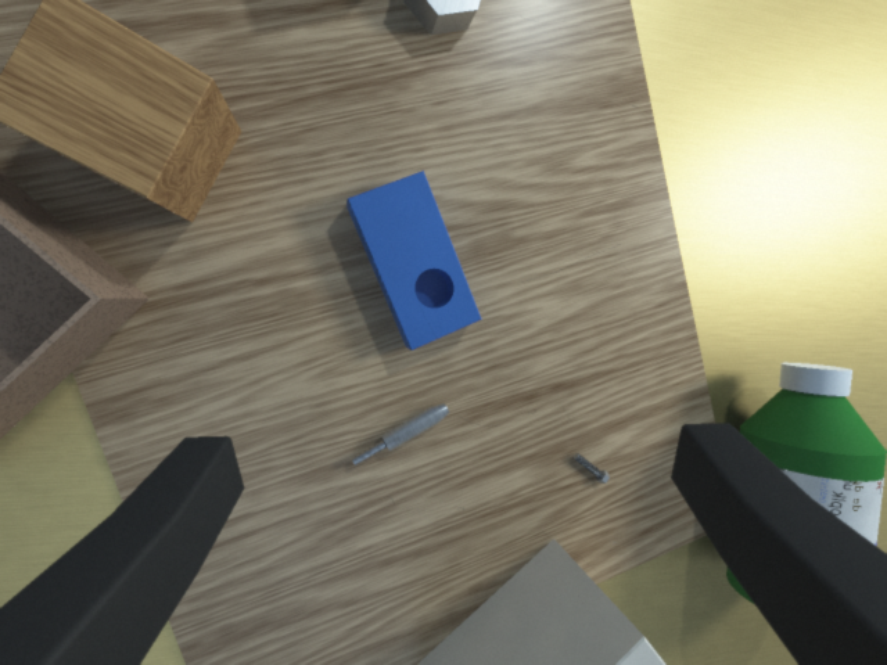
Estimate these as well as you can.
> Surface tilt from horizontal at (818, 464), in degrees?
43°
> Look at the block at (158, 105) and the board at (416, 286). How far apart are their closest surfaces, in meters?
0.054 meters
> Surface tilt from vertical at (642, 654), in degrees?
89°
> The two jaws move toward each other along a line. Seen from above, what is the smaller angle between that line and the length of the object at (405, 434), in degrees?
26°
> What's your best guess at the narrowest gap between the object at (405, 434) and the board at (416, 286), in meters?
0.032 meters
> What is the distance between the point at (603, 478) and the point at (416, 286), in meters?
0.145 meters
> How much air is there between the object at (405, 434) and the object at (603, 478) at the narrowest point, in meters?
0.076 meters
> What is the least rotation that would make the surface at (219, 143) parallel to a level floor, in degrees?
90°
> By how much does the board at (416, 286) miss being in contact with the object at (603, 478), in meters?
0.094 meters
